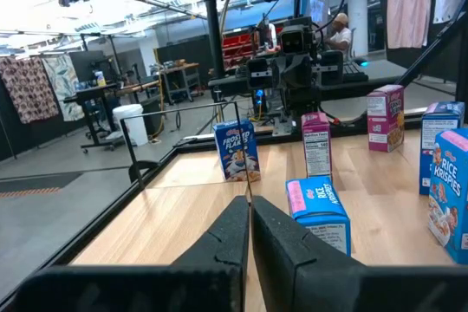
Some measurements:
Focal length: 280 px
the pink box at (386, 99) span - 13.1 cm.
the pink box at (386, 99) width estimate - 7.7 cm.
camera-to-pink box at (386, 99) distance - 54.0 cm.
